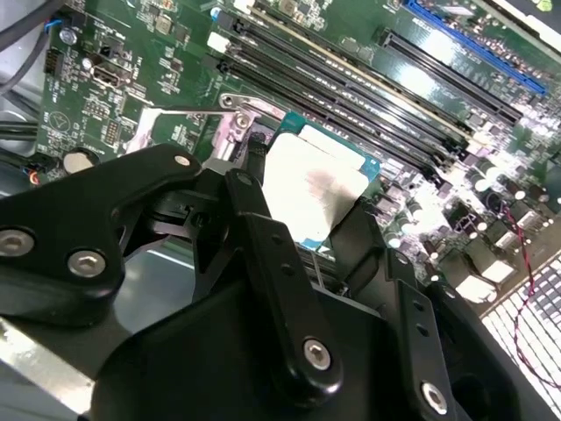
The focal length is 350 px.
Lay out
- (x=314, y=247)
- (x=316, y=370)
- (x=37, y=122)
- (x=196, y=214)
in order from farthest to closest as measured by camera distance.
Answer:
(x=37, y=122) → (x=314, y=247) → (x=196, y=214) → (x=316, y=370)

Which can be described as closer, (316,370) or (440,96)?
(316,370)

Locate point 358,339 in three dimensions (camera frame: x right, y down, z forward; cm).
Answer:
(1.8, 3.0, 7.9)

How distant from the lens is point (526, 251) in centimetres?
21.9

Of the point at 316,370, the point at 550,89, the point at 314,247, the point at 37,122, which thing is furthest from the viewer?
the point at 37,122

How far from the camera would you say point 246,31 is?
6.75 inches

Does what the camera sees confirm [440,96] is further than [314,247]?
Yes

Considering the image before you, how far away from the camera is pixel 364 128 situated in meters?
0.202

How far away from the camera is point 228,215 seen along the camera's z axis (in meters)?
0.098

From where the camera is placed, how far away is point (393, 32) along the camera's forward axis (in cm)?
17.0

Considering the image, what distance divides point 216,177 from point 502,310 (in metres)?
0.211

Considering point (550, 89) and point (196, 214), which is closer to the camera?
point (196, 214)

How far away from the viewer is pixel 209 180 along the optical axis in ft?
0.366

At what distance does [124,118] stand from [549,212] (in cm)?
26.7

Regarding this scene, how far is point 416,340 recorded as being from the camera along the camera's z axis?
0.079 meters

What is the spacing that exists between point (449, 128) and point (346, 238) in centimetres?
10.2

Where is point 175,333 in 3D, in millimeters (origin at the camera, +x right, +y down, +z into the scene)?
(-18, 22, 61)

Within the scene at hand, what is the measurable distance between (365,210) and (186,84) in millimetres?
121

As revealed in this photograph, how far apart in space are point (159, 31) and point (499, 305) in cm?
26.2

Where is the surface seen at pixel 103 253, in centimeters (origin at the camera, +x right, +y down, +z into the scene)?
(-3.3, 0.8, 6.4)

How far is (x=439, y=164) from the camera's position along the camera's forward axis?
0.204 m

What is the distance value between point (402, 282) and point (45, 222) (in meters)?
0.089

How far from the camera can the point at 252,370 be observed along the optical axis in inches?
2.42
